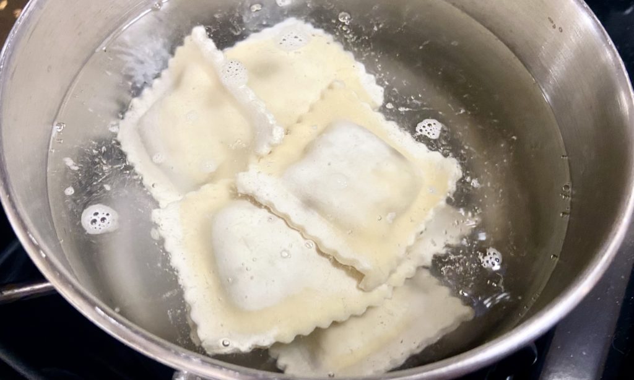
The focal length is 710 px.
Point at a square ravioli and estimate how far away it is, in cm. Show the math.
Pixel: (254, 273)
Opposite edges: (153, 216), (345, 319)
Apparent size = sqrt((345 - 153)^2 + (319 - 216)^2) = 218 px
True size: about 6.4 cm
Distance from the camera = focal length * true size / apparent size = 710 * 6.4 / 218 = 20.8 cm
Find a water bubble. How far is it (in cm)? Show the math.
Pixel: (99, 220)
Opposite edges: (81, 219), (117, 220)
Apparent size = sqrt((117 - 81)^2 + (220 - 219)^2) = 36 px
True size: about 1.2 cm
Distance from the camera = focal length * true size / apparent size = 710 * 1.2 / 36 = 23.7 cm
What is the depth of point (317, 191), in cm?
21.8
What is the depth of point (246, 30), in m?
0.266
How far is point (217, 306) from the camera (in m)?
0.206
